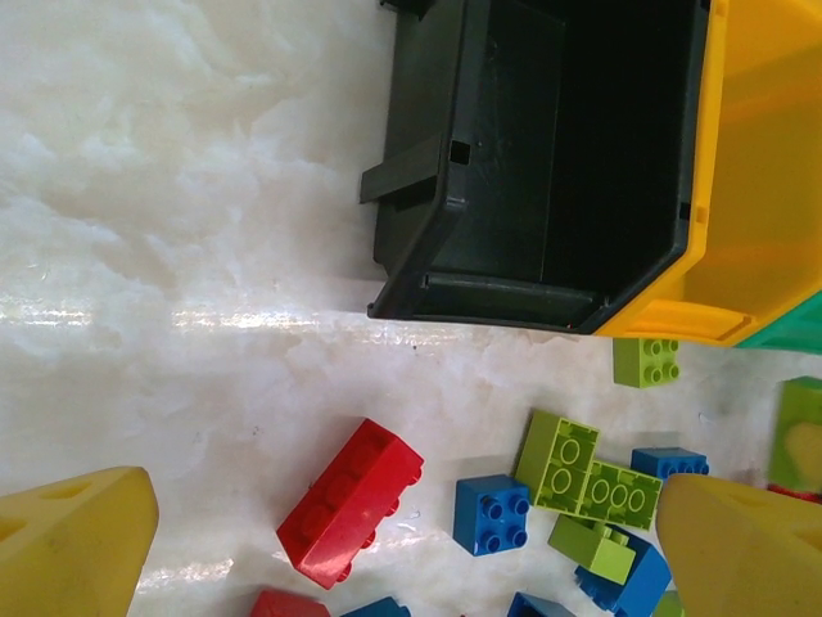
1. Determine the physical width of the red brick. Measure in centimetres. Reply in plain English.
3.4 centimeters wide.
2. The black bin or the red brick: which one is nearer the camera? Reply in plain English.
The nearer one is the red brick.
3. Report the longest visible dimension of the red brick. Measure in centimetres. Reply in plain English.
It's about 6.3 centimeters long.
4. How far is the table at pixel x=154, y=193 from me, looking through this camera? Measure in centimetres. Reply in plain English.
The table sits about 19.2 centimeters away.
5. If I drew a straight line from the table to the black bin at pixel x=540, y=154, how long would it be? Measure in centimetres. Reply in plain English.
Close to 19.0 centimeters.
